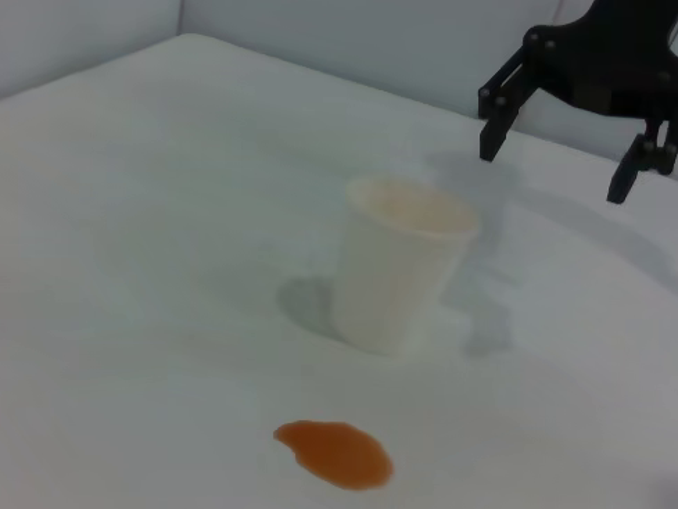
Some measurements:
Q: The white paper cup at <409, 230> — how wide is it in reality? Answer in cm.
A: About 5.6 cm
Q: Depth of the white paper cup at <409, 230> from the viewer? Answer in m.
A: About 0.411 m
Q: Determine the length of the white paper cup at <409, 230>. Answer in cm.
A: About 9.3 cm
